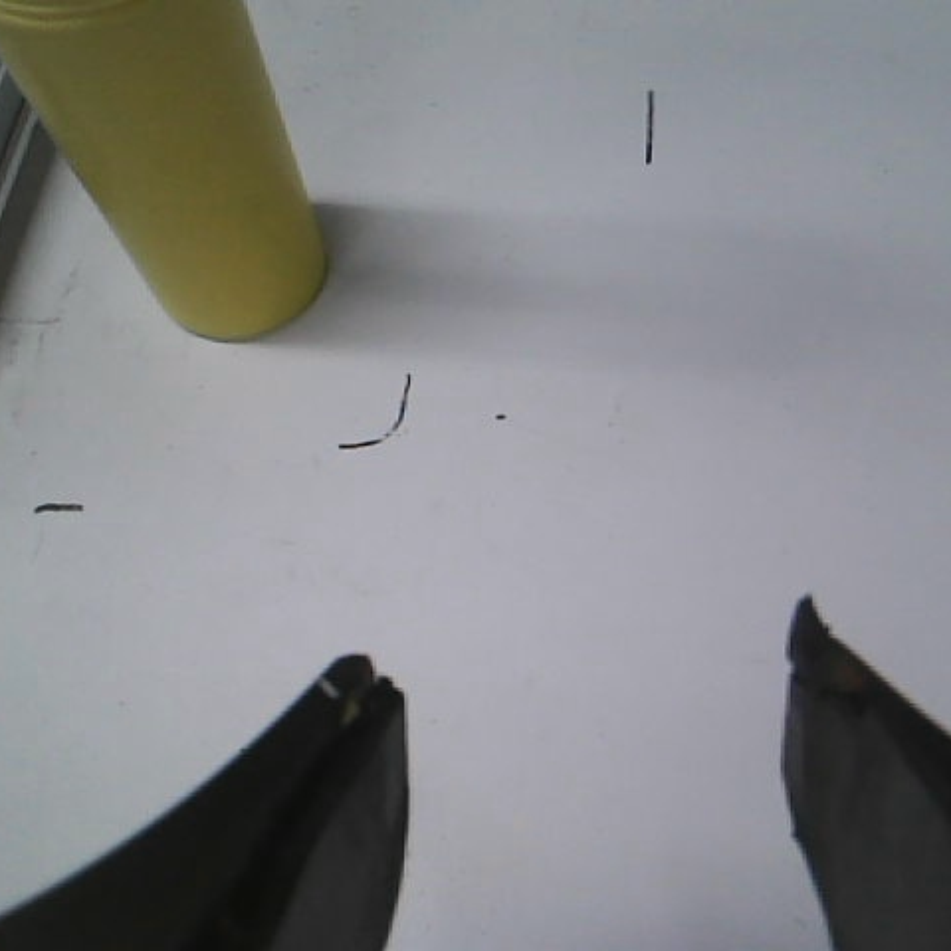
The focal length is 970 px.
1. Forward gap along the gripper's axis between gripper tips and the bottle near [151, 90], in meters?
0.167
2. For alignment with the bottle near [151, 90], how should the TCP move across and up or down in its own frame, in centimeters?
11.0 left, 6.9 up
